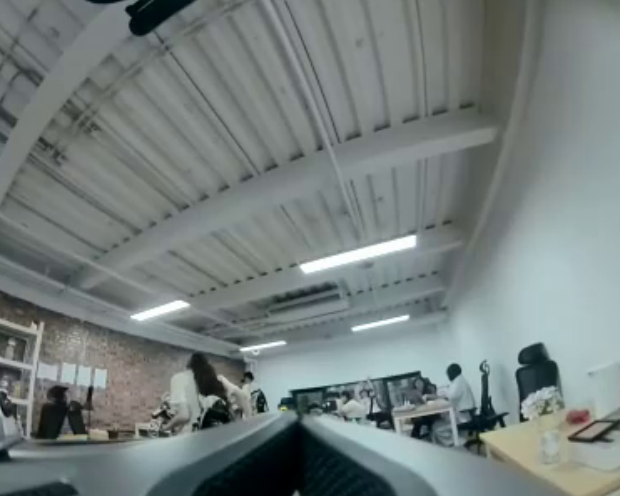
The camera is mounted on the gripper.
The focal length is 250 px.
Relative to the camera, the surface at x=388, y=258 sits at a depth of 362 cm.
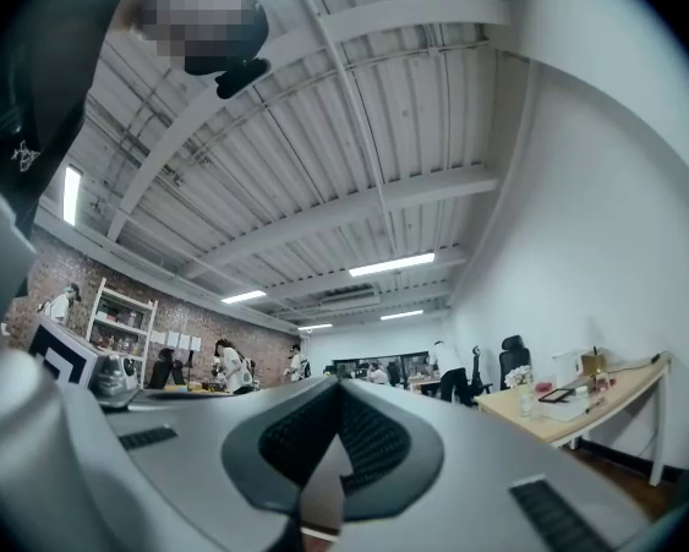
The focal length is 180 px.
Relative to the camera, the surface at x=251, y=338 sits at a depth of 499 cm.
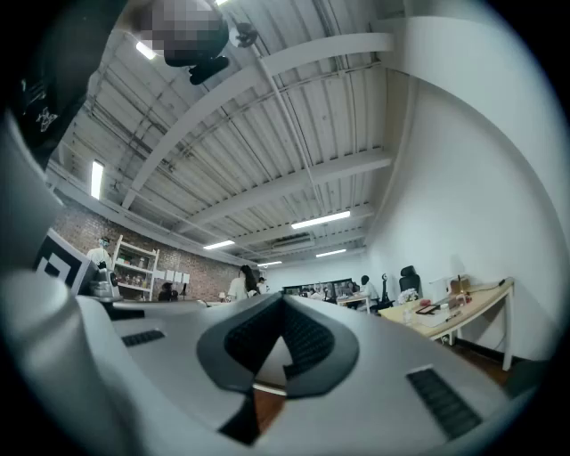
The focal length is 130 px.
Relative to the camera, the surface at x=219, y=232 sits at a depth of 420 cm.
